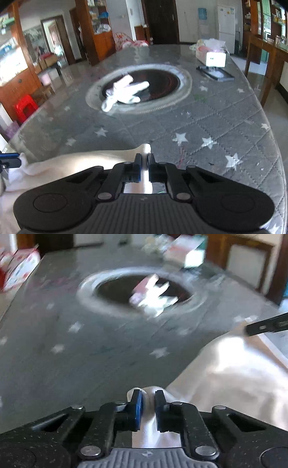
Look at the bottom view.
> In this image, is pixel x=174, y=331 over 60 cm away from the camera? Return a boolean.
false
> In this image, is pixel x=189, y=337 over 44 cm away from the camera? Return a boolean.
false
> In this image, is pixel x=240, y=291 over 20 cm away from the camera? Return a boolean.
true
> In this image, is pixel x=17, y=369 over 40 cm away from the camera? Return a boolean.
false
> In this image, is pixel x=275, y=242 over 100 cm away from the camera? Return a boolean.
true
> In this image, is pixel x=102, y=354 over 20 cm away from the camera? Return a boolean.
true
